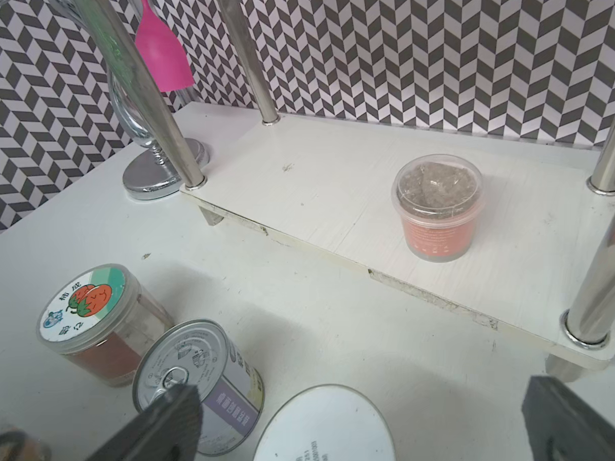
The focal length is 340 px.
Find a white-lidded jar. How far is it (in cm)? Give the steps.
Position in the image: (324, 444)
Edge pixels: (261, 435), (391, 435)
Apparent size = 391 - 261 = 130 px
True size ≈ 7.5 cm
Depth = focal length · true size / apparent size = 340 · 7.5 / 130 = 19.6 cm
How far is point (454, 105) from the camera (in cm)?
52.2
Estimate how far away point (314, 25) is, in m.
0.56
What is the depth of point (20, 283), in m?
0.47
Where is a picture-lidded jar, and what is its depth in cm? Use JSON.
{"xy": [101, 319], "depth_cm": 29.2}
